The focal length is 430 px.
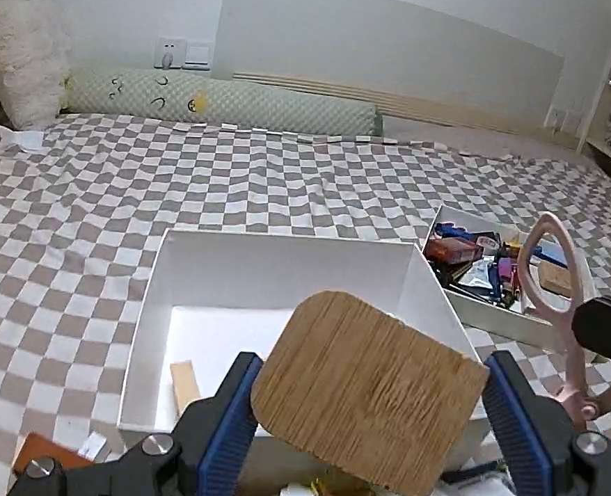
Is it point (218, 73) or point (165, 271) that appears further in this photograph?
point (218, 73)

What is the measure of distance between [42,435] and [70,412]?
1.68 inches

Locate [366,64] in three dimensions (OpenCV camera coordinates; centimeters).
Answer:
(16.8, -54.9, 118.7)

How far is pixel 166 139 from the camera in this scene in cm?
95.3

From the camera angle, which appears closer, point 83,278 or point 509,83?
point 83,278

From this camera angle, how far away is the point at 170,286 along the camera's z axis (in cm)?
50.4

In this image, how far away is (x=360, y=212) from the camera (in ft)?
2.649

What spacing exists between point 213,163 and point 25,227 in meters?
0.425

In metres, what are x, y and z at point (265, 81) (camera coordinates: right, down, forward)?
(-0.127, -0.481, 1.181)

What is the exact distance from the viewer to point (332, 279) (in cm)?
53.4

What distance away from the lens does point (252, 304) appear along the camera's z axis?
54.4 centimetres

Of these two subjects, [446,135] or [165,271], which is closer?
[165,271]

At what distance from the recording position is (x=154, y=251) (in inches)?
24.27

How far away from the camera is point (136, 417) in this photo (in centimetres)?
31.5

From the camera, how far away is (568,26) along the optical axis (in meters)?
1.142

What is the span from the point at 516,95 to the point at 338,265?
1168mm

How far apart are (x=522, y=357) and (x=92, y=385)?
0.553 m
